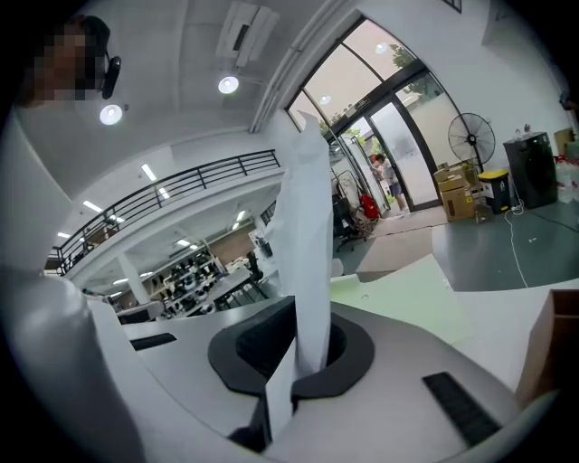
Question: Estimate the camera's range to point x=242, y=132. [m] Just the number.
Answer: 4.03

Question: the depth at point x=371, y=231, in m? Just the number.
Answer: 2.87

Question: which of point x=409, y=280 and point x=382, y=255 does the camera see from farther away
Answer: point x=382, y=255

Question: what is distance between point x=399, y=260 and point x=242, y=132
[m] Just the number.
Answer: 5.62

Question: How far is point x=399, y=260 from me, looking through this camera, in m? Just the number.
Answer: 1.51

